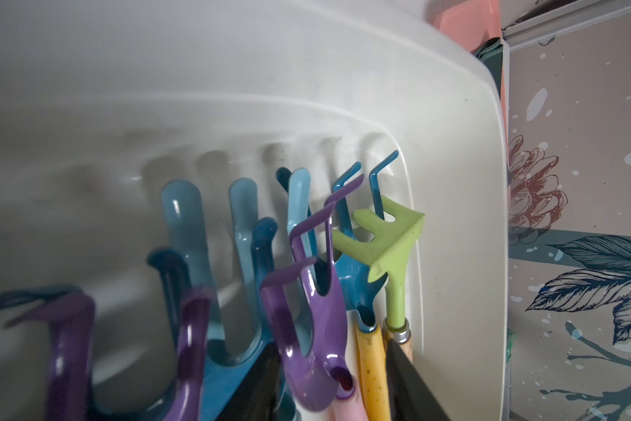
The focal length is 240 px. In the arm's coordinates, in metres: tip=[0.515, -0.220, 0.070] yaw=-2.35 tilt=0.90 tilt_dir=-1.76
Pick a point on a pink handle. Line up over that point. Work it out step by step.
Pink handle: at (350, 413)
Spot straight below the gripper: (270, 316)
Error right in the image: about 0.041 m
Error up in the image: about -0.060 m
Image right, in the arm's axes = (cos(yaw), sin(yaw)) = (cos(-2.35), sin(-2.35)) = (-0.703, -0.711)
Image up, in the arm's axes = (-sin(yaw), cos(yaw)) = (0.711, -0.703)
Move = error right * image right + error up * image up = 0.041 * (-0.703, -0.711) + (-0.060) * (0.711, -0.703) = (-0.071, 0.013) m
Goal = tip + move = (0.515, -0.220) + (-0.071, 0.013) = (0.444, -0.207) m
Distance to move = sqrt((-0.071)^2 + 0.013^2) = 0.072 m
Already lined up (within 0.02 m)? 0.072 >= 0.02, so no
